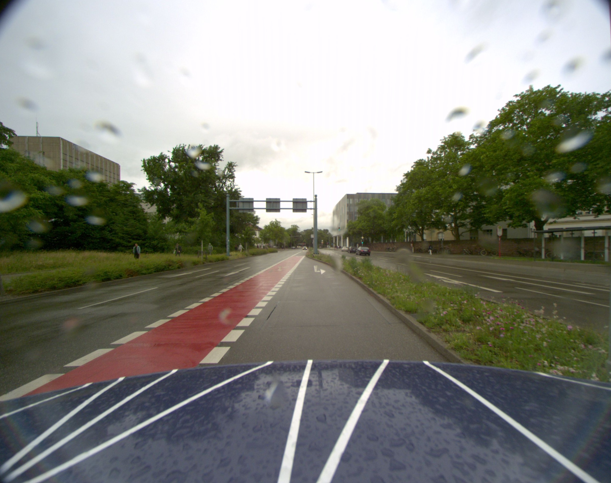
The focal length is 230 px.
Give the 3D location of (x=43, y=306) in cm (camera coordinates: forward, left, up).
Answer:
(726, 827, -205)

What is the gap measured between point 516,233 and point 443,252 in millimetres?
12429

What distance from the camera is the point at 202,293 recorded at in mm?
8567

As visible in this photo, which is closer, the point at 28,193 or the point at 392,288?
the point at 392,288

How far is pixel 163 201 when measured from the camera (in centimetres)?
3347

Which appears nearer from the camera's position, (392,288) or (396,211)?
(392,288)

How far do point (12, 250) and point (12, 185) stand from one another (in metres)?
22.2

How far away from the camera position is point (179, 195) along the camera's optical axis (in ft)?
116

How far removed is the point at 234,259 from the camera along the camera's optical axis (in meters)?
26.8

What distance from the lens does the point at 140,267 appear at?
12802mm

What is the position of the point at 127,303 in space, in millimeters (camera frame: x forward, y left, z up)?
(7315, 5696, -1983)

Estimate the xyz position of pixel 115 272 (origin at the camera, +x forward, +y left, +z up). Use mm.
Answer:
(11247, 9323, -1521)

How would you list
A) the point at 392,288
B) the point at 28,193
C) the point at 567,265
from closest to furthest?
the point at 392,288
the point at 28,193
the point at 567,265

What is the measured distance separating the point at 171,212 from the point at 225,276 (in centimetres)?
3329

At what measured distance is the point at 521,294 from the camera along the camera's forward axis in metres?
7.49

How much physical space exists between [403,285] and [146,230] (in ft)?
98.6

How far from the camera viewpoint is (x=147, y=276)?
1314 centimetres

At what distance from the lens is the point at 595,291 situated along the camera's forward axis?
321 inches

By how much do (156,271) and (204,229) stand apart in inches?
306

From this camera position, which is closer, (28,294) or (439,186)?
(28,294)

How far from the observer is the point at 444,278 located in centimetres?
1072

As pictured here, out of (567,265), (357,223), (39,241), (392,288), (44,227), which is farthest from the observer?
(357,223)

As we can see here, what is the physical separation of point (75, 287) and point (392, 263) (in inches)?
820
